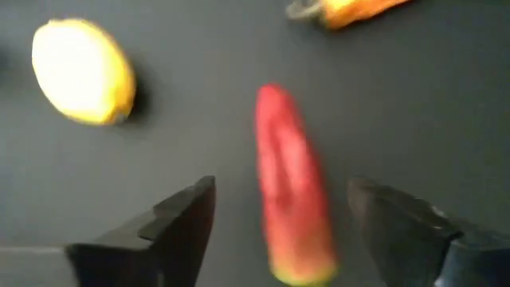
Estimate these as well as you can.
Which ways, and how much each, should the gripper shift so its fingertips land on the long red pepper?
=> Looks like 0.6 inches right, 2.1 inches down and 0.5 inches forward.
